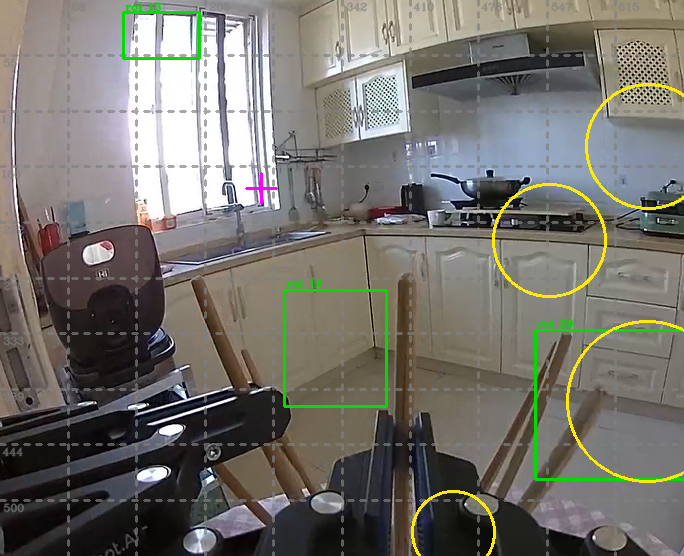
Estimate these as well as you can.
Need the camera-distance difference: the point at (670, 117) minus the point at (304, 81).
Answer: -1.33 m
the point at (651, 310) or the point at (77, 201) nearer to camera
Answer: the point at (651, 310)
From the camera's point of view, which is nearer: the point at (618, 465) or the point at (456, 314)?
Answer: the point at (618, 465)
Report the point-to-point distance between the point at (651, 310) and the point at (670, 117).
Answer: 0.86 m
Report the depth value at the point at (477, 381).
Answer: 1.97 m
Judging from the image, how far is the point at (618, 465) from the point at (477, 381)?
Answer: 0.90 m
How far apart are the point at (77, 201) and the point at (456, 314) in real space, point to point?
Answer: 1.93 m
